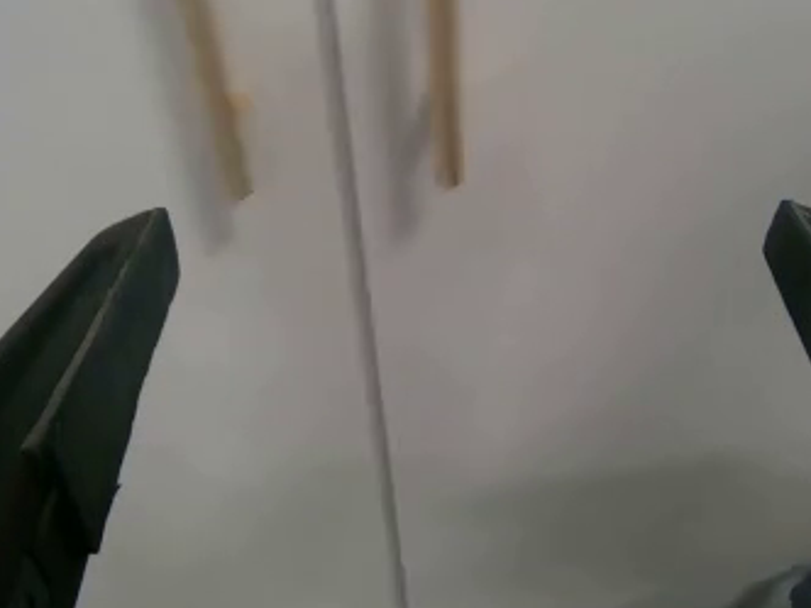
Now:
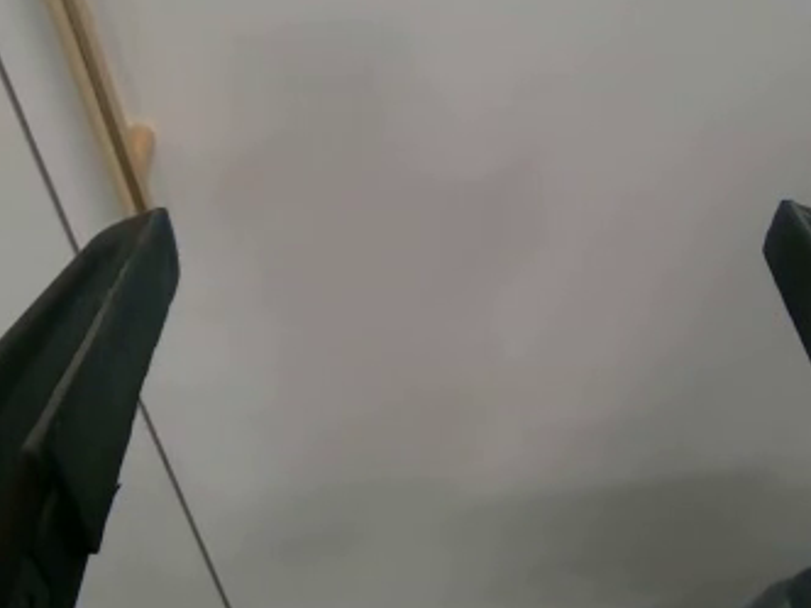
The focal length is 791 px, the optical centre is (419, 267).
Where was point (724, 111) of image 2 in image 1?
out of view
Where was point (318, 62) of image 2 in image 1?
[661, 15]
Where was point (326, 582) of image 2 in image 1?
[508, 533]
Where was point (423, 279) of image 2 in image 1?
[690, 228]
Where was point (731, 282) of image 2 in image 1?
out of view
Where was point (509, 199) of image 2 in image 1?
[788, 152]
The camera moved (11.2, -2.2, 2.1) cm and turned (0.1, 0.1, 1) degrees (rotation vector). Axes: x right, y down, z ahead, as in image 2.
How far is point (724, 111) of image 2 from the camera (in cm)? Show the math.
In image 1: out of view, so can't triangulate
Depth by eye ≈ 27.5 cm
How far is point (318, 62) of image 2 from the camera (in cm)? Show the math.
In image 1: (661, 15)
Lens distortion: small
Without the rotation = (661, 15) rotated by (-0.1, -0.1, -1) degrees = (655, 12)
Disparity in x = 655 − 318 = 337 px
Pixels from centre = 655 − 419 = 236 px
Depth = (focal length × move right − pixels from centre × move ahead) ÷ disparity = (791 × 11.2 − 236 × 2.1) ÷ 337 = (8859.2 − 495.6) ÷ 337 = 8363.6 ÷ 337 = 24.8 cm
